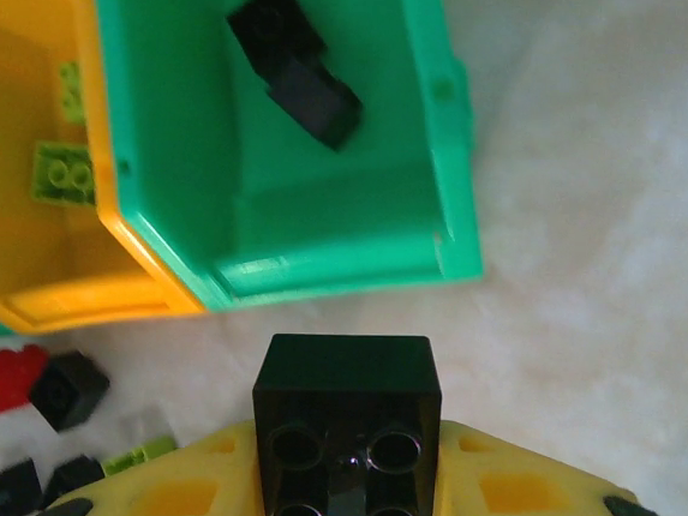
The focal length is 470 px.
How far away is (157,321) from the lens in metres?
0.26

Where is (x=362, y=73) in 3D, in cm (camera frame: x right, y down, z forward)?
(0.8, -8.6, 22.1)

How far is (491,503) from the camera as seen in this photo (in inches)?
2.71

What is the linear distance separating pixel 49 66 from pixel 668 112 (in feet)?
1.05

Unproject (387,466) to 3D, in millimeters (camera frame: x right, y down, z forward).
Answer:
(7, 35, 79)

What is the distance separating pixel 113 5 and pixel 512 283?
18.9 centimetres

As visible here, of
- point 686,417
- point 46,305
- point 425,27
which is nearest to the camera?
point 425,27

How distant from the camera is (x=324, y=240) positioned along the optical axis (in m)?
0.18

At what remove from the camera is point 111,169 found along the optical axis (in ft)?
0.56

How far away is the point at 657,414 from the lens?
18.6 centimetres

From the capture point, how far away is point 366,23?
0.723 ft

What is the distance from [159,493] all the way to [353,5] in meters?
0.22

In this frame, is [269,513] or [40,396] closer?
[269,513]

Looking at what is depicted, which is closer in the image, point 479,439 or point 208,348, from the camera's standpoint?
point 479,439

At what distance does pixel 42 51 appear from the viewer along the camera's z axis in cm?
27.6

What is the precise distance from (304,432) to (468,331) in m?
0.14

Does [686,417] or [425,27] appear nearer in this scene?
[425,27]

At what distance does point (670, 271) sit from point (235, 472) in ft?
0.61

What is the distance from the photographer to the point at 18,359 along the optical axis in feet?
0.87

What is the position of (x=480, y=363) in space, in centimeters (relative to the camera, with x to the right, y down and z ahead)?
(6.0, 4.6, 20.7)

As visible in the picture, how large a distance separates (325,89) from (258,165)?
60 mm

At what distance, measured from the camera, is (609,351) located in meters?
0.19

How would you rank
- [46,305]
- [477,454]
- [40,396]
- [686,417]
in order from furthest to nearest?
[40,396]
[46,305]
[686,417]
[477,454]
